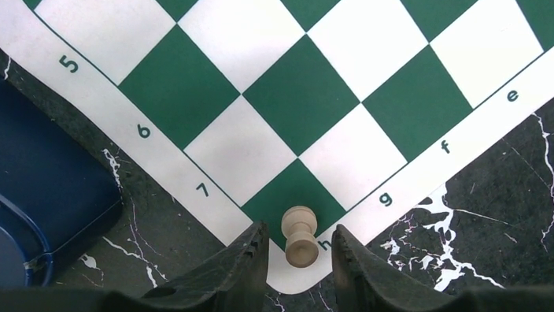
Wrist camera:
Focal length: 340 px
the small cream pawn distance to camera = 6.1 inches
